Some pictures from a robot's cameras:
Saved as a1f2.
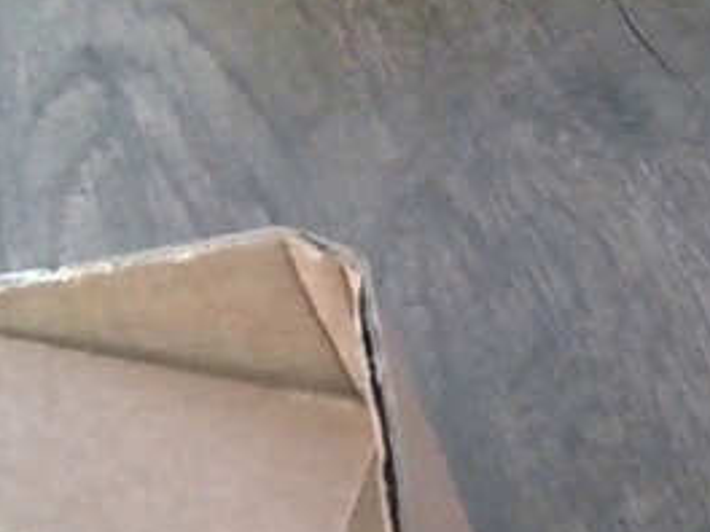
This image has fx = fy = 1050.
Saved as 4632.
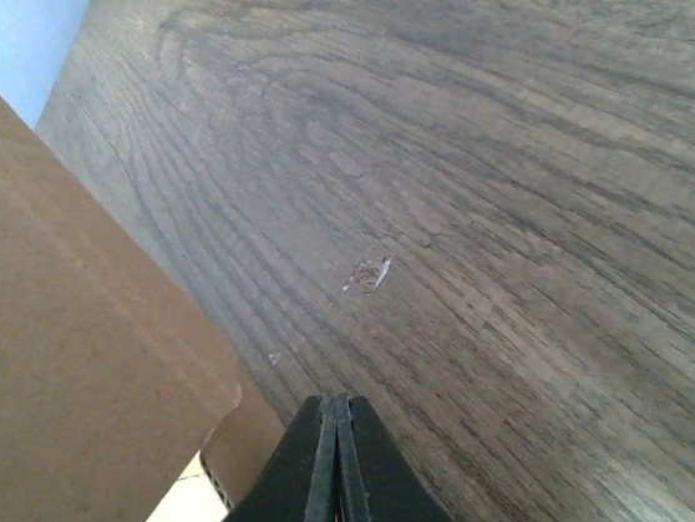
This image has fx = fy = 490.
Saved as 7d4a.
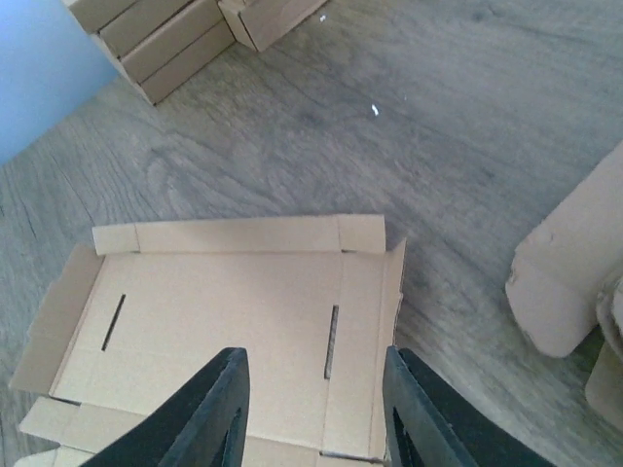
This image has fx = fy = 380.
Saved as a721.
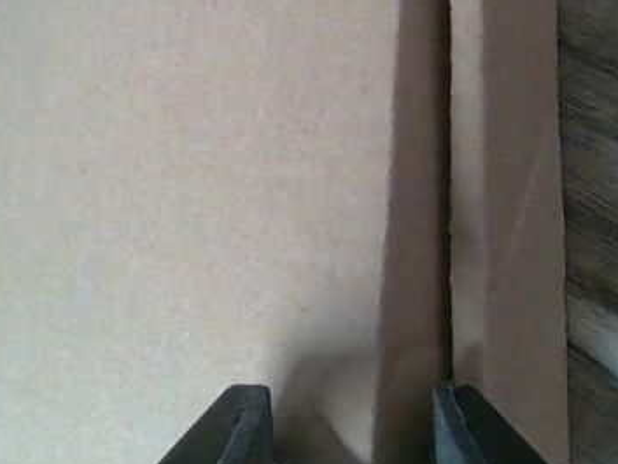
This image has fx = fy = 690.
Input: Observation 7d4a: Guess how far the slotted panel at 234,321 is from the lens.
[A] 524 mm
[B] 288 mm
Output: B
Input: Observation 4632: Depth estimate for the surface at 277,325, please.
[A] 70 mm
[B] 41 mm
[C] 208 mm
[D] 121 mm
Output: C
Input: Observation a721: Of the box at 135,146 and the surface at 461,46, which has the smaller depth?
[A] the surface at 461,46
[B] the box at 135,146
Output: A
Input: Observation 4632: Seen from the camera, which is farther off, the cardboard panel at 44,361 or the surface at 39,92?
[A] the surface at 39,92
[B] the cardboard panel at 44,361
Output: A
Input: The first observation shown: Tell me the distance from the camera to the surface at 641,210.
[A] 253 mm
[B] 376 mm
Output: A
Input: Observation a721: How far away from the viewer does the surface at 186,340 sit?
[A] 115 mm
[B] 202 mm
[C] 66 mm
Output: A
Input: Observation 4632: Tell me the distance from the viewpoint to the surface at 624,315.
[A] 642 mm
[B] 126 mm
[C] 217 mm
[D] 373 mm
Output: B
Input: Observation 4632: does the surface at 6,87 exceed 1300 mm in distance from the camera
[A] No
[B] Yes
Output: A
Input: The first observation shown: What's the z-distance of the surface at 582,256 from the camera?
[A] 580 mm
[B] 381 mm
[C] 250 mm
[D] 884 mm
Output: C
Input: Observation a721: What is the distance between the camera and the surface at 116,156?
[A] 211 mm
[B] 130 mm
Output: B
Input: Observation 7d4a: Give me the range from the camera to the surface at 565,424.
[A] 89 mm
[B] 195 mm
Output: B
